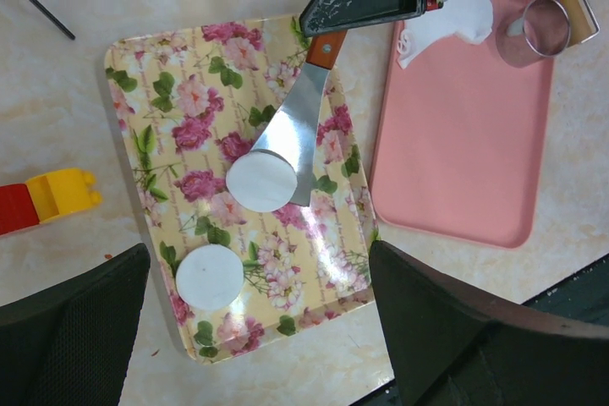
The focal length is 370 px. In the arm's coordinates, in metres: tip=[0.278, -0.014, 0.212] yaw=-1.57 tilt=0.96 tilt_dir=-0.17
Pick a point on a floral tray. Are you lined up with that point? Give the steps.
Floral tray: pixel (201, 79)
Where the gripper would land if lowered straight down: (212, 238)
Gap right in the picture ≈ -0.013 m
Gap up in the picture ≈ 0.147 m
Picture right, in the arm's axes = (cos(yaw), sin(yaw)) = (cos(-1.57), sin(-1.57)) = (0.001, -1.000)
Picture up, in the arm's axes = (-sin(yaw), cos(yaw)) = (1.000, 0.001)
Move = gap right × picture right + gap up × picture up = -0.013 × (0.001, -1.000) + 0.147 × (1.000, 0.001) = (0.147, 0.013) m
New position = tip + move = (0.278, -0.014) + (0.147, 0.013) = (0.425, -0.001) m
Distance to move = √(0.147² + 0.013²) = 0.148 m
Lined up (within 0.02 m)? 0.148 ≥ 0.02, so no
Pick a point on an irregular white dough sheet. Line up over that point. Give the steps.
Irregular white dough sheet: pixel (261, 179)
Where the gripper would land if lowered straight down: (212, 238)
Gap right in the picture ≈ 0.030 m
Gap up in the picture ≈ 0.046 m
Picture right, in the arm's axes = (cos(yaw), sin(yaw)) = (cos(-1.57), sin(-1.57)) = (0.001, -1.000)
Picture up, in the arm's axes = (-sin(yaw), cos(yaw)) = (1.000, 0.001)
Move = gap right × picture right + gap up × picture up = 0.030 × (0.001, -1.000) + 0.046 × (1.000, 0.001) = (0.046, -0.030) m
New position = tip + move = (0.278, -0.014) + (0.046, -0.030) = (0.324, -0.044) m
Distance to move = √(0.046² + (-0.030)²) = 0.055 m
Lined up before the move (within 0.02 m)? 0.055 ≥ 0.02, so no
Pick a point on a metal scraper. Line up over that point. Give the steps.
Metal scraper: pixel (286, 139)
Where the gripper would land if lowered straight down: (212, 238)
Gap right in the picture ≈ 0.053 m
Gap up in the picture ≈ 0.081 m
Picture right, in the arm's axes = (cos(yaw), sin(yaw)) = (cos(-1.57), sin(-1.57)) = (0.001, -1.000)
Picture up, in the arm's axes = (-sin(yaw), cos(yaw)) = (1.000, 0.001)
Move = gap right × picture right + gap up × picture up = 0.053 × (0.001, -1.000) + 0.081 × (1.000, 0.001) = (0.081, -0.053) m
New position = tip + move = (0.278, -0.014) + (0.081, -0.053) = (0.359, -0.067) m
Distance to move = √(0.081² + (-0.053)²) = 0.097 m
Lined up before the move (within 0.02 m)? 0.097 ≥ 0.02, so no
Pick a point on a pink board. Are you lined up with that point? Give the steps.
Pink board: pixel (463, 123)
Where the gripper would land if lowered straight down: (212, 238)
Gap right in the picture ≈ 0.287 m
Gap up in the picture ≈ 0.132 m
Picture right, in the arm's axes = (cos(yaw), sin(yaw)) = (cos(-1.57), sin(-1.57)) = (0.001, -1.000)
Picture up, in the arm's axes = (-sin(yaw), cos(yaw)) = (1.000, 0.001)
Move = gap right × picture right + gap up × picture up = 0.287 × (0.001, -1.000) + 0.132 × (1.000, 0.001) = (0.132, -0.287) m
New position = tip + move = (0.278, -0.014) + (0.132, -0.287) = (0.410, -0.301) m
Distance to move = √(0.132² + (-0.287)²) = 0.316 m
Lined up (within 0.02 m)? 0.316 ≥ 0.02, so no
